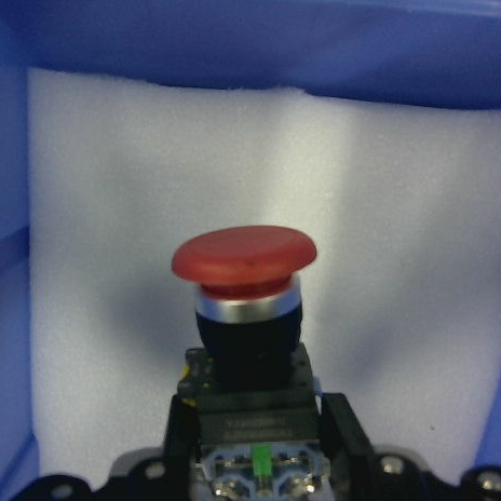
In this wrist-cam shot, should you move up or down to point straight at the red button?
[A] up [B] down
A
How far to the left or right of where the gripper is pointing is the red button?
0.5 centimetres to the left
